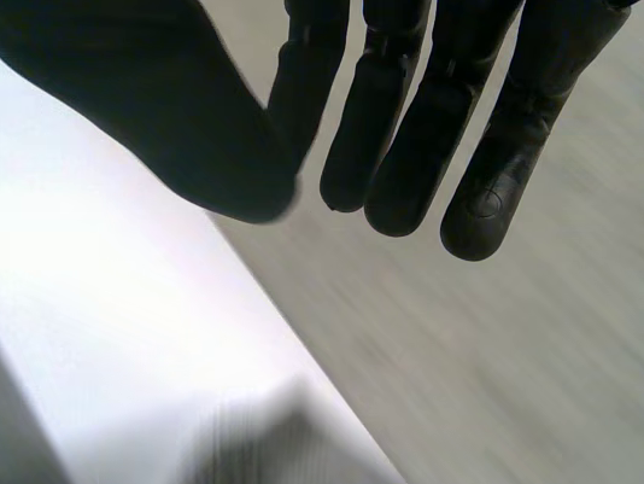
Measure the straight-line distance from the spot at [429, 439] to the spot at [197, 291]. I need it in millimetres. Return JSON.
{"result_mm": 334}
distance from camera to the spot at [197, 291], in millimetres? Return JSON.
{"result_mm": 533}
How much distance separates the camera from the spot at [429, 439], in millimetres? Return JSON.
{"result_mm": 578}
